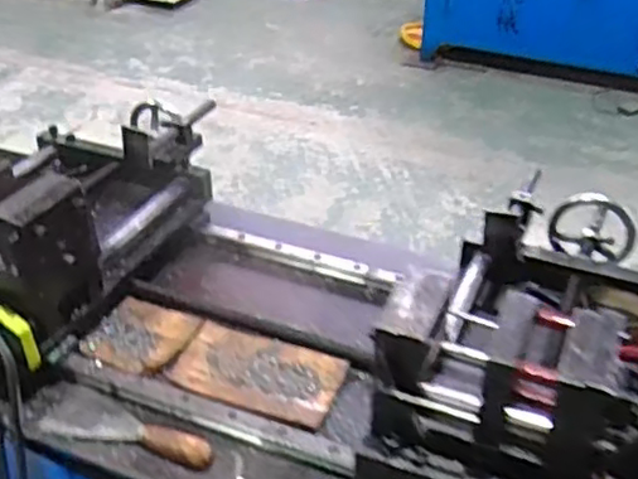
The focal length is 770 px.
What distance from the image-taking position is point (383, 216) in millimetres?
2724

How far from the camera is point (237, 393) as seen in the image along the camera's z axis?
87.5cm

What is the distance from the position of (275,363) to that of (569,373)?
39.0 cm

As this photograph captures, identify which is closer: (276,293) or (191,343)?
(191,343)

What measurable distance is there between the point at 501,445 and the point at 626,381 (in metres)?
0.125

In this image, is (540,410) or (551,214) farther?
(551,214)

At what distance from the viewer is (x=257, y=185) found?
2852mm

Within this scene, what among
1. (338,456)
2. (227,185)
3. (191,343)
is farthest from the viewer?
(227,185)

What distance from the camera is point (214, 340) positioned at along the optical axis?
0.952 metres

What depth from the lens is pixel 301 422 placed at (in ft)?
2.738

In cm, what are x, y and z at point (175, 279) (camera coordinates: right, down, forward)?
(-19.6, 5.5, 106.7)

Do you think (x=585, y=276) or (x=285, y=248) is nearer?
(x=585, y=276)

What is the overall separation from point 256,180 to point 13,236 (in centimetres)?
208.0

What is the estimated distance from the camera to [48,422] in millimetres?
858

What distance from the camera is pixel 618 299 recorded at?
0.936 m

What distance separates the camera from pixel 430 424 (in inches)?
27.93

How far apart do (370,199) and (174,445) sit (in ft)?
6.716

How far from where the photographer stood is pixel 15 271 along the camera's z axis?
0.830 meters

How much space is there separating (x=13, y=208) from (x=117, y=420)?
0.255 metres

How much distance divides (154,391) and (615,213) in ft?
2.083

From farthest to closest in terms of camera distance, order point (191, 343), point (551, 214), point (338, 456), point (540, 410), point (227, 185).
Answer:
point (227, 185), point (551, 214), point (191, 343), point (338, 456), point (540, 410)

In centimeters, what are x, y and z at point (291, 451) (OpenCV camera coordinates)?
(-2.8, 22.3, 80.8)

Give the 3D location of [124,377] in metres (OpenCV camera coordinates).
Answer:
(-0.224, 0.159, 0.894)
